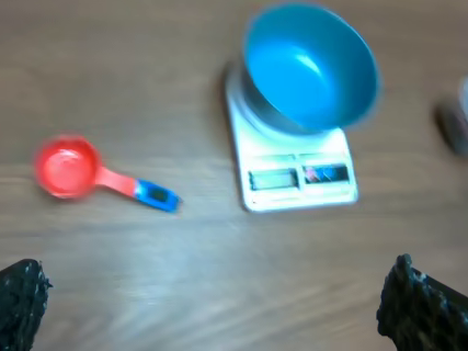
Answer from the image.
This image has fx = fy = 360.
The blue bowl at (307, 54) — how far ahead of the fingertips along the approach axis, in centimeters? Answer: Roughly 41.4 centimeters ahead of the tips.
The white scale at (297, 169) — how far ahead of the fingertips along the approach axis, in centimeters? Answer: Roughly 31.9 centimeters ahead of the tips.
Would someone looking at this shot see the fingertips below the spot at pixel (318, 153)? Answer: Yes.
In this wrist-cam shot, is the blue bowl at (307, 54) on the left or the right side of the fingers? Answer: It's right for the blue bowl at (307, 54).
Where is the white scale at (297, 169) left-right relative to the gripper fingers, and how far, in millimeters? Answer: My estimate is 97 millimeters right.
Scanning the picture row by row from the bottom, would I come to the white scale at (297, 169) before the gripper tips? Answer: No.
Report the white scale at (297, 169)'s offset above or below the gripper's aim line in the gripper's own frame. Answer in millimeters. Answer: Shift 139 millimeters down.
